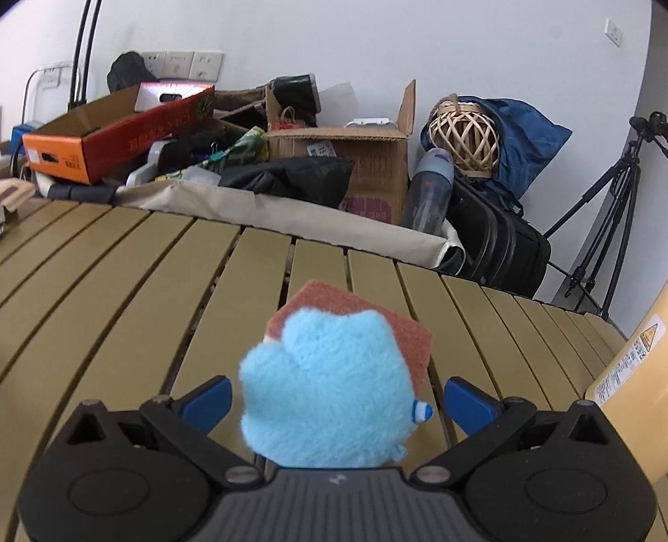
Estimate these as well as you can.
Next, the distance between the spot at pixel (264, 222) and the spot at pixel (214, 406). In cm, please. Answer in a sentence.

A string stretched from the spot at pixel (264, 222) to the spot at pixel (214, 406) would measure 29.7 centimeters.

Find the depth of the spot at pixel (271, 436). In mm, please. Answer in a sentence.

The camera is separated from the spot at pixel (271, 436) by 134 millimeters.

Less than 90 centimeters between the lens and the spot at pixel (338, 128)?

yep

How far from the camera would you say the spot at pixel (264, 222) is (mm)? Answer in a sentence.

The spot at pixel (264, 222) lies at roughly 381 millimeters from the camera.

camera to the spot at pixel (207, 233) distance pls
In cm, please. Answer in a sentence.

Looking through the camera, the spot at pixel (207, 233) is about 33.7 centimeters away.

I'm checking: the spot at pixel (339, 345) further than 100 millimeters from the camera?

yep

